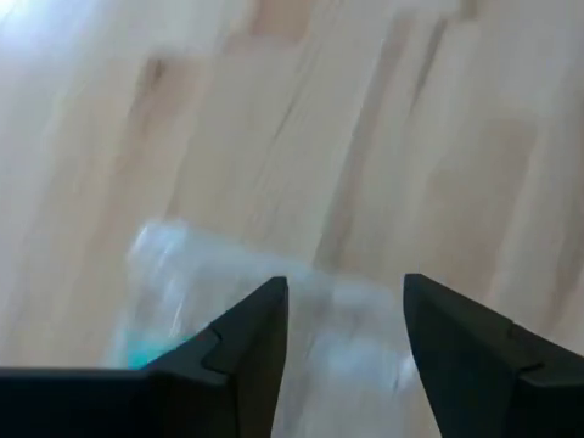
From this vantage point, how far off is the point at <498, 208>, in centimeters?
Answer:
About 19.6 cm.
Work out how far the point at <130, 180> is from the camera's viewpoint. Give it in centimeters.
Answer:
About 23.7 cm.
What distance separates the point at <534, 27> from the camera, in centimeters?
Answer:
About 19.7 cm.
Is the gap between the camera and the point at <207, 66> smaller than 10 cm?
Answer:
No.
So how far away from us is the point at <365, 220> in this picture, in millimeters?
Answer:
About 208 mm.
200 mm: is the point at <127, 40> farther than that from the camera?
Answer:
Yes.
